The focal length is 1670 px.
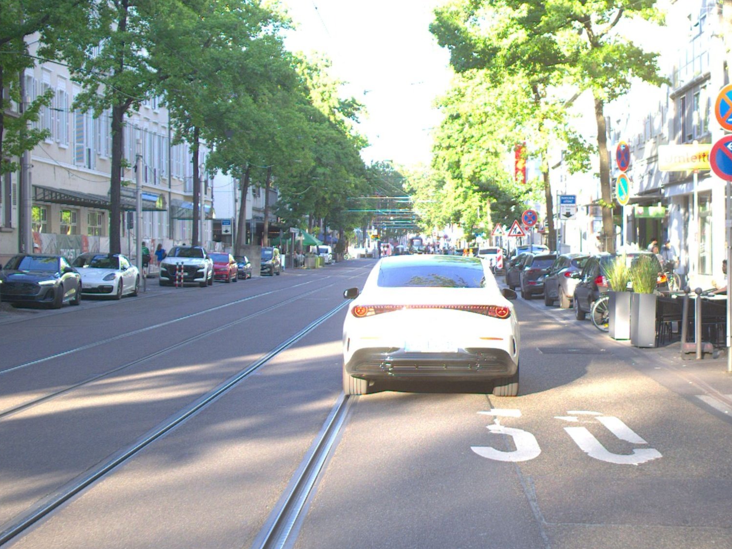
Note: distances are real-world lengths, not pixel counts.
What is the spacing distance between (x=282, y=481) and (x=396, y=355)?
5.17 m

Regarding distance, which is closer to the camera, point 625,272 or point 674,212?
point 625,272

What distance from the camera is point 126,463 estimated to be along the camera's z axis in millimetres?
12112

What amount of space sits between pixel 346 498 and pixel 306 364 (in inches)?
441

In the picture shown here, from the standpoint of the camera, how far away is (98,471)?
1151 centimetres

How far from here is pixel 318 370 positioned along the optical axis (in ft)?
67.5

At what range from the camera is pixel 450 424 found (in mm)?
14363

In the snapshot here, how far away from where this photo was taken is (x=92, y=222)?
71.8 metres

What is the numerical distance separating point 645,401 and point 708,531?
25.5 ft

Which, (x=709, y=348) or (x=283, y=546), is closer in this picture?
(x=283, y=546)

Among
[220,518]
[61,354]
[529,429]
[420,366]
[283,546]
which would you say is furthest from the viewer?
[61,354]

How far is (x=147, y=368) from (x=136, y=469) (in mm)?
9913

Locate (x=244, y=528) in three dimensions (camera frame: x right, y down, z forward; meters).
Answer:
(-0.67, 1.40, 9.25)

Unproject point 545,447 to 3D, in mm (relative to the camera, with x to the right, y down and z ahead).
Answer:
(1390, 1324, 12873)

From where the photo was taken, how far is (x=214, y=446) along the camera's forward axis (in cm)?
1306

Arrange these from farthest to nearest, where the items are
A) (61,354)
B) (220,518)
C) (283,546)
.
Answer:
(61,354) > (220,518) > (283,546)

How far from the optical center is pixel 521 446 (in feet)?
42.4

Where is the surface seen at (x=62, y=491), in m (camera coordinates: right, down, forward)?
(-1.93, 1.37, 10.63)

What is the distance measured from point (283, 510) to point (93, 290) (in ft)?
124

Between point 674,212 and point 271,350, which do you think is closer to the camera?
point 271,350

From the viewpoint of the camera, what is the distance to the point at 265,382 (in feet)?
62.0

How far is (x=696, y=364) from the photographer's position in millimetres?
21295

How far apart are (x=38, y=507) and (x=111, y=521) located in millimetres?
739
